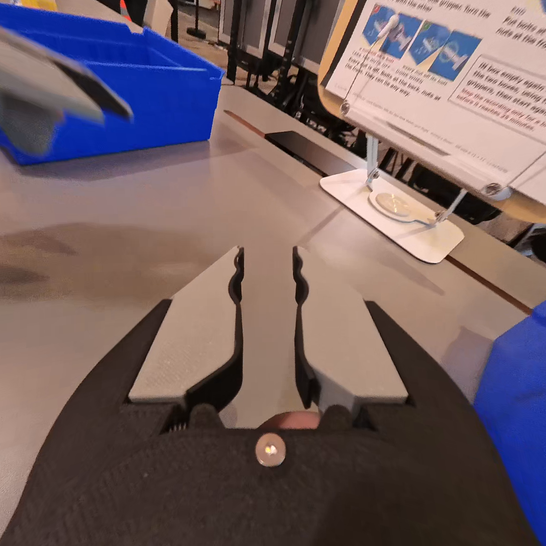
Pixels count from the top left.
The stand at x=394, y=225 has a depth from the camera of 40 cm.
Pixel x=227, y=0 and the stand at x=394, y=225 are 105 cm apart.
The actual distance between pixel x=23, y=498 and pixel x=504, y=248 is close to 61 cm.
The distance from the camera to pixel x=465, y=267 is 38 cm.
